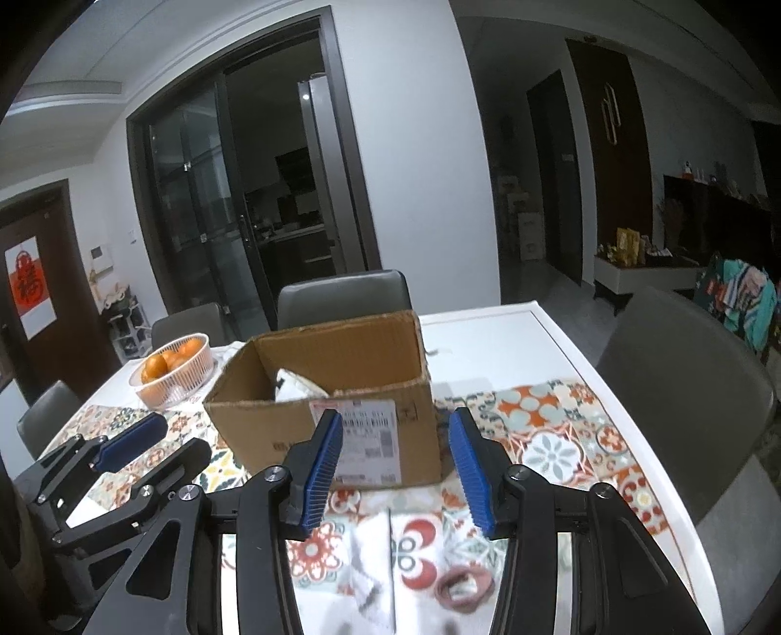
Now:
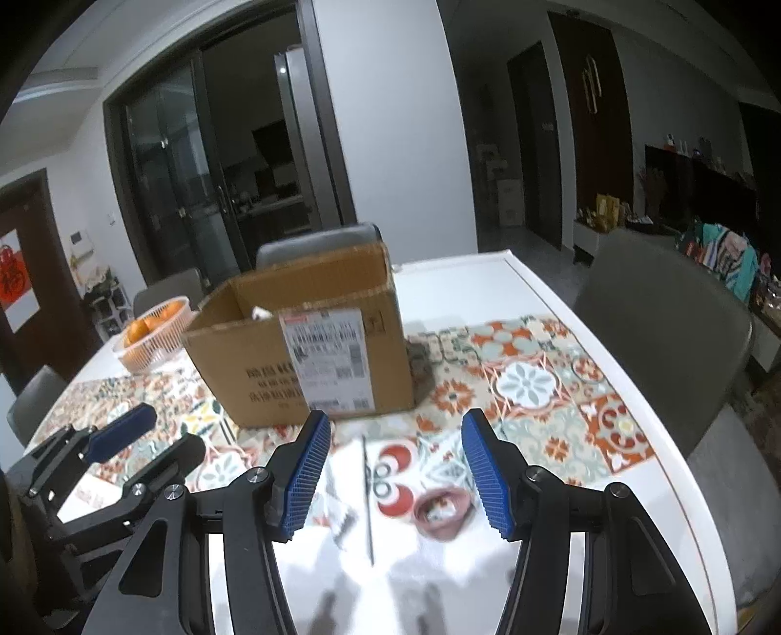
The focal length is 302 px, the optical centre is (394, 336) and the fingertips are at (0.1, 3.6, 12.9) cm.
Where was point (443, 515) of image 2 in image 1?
[464, 589]
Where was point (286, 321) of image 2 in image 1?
[316, 405]
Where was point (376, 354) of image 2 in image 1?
[406, 438]
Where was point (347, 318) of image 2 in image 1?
[379, 407]
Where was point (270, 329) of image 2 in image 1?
[299, 411]
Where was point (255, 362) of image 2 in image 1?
[282, 437]
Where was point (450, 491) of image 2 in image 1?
[473, 569]
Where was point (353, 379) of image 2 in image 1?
[382, 458]
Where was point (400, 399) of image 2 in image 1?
[427, 472]
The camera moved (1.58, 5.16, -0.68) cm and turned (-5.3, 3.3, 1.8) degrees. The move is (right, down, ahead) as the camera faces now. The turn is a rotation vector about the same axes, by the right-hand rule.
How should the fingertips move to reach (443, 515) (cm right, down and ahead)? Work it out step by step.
Same point in image 1: (464, 589)
Lens distortion: too large to triangulate
Estimated depth ≈ 22.0 cm
Right of the camera ≈ 4.1 cm
Down from the camera ≈ 15.1 cm
Offset = (right, down, depth) - fingertips = (4.1, 15.1, 22.0) - (0.1, 3.6, 12.9) = (4.0, 11.5, 9.1) cm
Is that point where the fingertips would close? no
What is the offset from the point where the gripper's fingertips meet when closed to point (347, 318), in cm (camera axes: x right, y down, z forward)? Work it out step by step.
Same point in image 1: (379, 407)
Lens distortion: small
Without the rotation = (379, 407) rotated by (5.3, -3.3, -1.8) degrees = (364, 379)
Shift in y = 379 - 318 = 61 px
Pixels from centre = 379 - 336 = 43 px
Depth = (focal length · move down - pixels from centre · move ahead) / shift = (302 · 5.16 - 43 · (-0.68)) / 61 = (1558.32 - (-29.24)) / 61 = 1587.56 / 61 = 26.0 cm
Right of the camera = (x - centre x) · depth / focal length = (347 - 394) · 26.0 / 302 = -4.0 cm
Down from the camera = (y - centre y) · depth / focal length = (318 - 336) · 26.0 / 302 = -1.5 cm
Offset = (right, down, depth) - fingertips = (-4.0, -1.5, 26.0) - (0.1, 3.6, 12.9) = (-4.1, -5.1, 13.1) cm
Is that point where the fingertips would close? no
